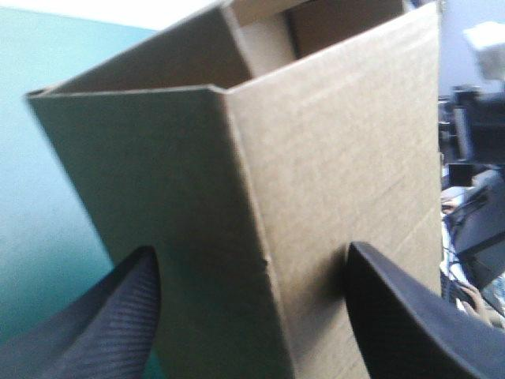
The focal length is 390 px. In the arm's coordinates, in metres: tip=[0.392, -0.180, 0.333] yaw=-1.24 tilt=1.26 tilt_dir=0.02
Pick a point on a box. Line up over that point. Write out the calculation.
Box: pixel (331, 141)
Where the gripper would land: (254, 272)
Offset right in the image ≈ -0.008 m (as if seen from straight overhead; perspective puts the point's pixel right of the landing spot)
Offset up in the image ≈ 0.019 m
Image right, in the arm's axes = (cos(yaw), sin(yaw)) = (cos(-1.24), sin(-1.24)) = (0.325, -0.946)
Image up, in the arm's axes = (-sin(yaw), cos(yaw)) = (0.946, 0.325)
Move = offset right × image right + offset up × image up = -0.008 × (0.325, -0.946) + 0.019 × (0.946, 0.325) = (0.015, 0.014) m
Goal = tip + move = (0.392, -0.180) + (0.015, 0.014) = (0.407, -0.166) m
Distance to move = √(0.015² + 0.014²) = 0.021 m
Lined up before the move (within 0.02 m)? 0.021 ≥ 0.02, so no
